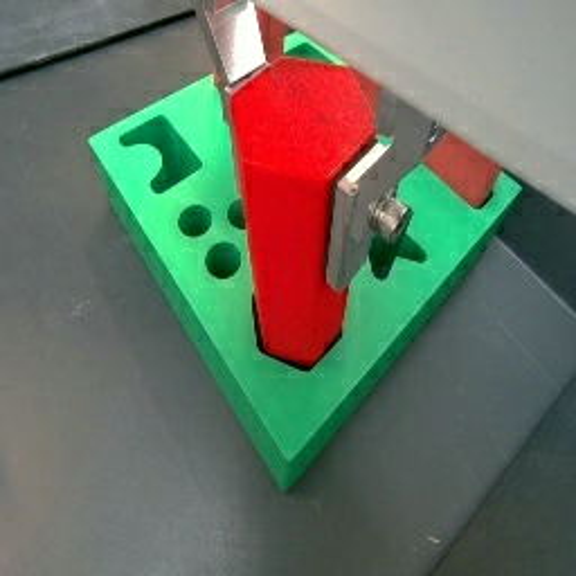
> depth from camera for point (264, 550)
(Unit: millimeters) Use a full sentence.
From the viewpoint of this photo, point (264, 550) is 190 mm away.
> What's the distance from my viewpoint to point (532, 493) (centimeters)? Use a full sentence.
Looking through the camera, point (532, 493) is about 19.0 cm away.
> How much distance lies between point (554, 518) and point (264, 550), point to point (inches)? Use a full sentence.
The segment joining point (554, 518) and point (264, 550) has a length of 5.9 in.
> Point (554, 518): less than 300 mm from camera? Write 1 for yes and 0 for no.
1
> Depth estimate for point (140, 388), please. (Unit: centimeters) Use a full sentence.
The camera sees point (140, 388) at a depth of 22.8 cm.
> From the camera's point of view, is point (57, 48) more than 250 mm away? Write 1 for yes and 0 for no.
1
